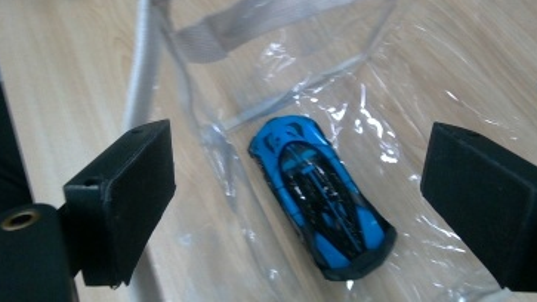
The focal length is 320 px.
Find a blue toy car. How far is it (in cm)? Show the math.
Location: (318, 194)
Edges: (266, 124), (372, 270)
Apparent size = sqrt((372 - 266)^2 + (270 - 124)^2) = 180 px
Actual size: about 14.9 cm
Depth = focal length * actual size / apparent size = 320 * 14.9 / 180 = 26.5 cm
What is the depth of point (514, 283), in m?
0.069
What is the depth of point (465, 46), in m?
0.362
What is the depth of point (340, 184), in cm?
27.2
